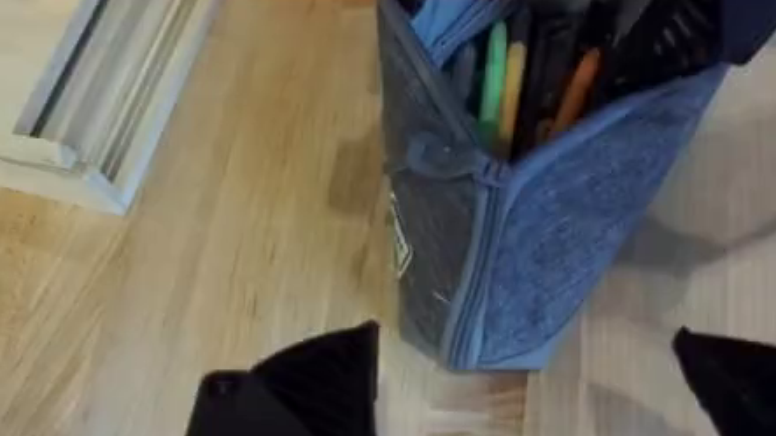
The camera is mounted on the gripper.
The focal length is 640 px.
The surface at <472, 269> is 9 cm above the work surface.
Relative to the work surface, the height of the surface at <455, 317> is 7 cm.
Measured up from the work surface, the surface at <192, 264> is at 0 cm.
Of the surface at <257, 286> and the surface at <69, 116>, the surface at <69, 116> is higher.
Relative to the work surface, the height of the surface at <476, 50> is 3 cm.
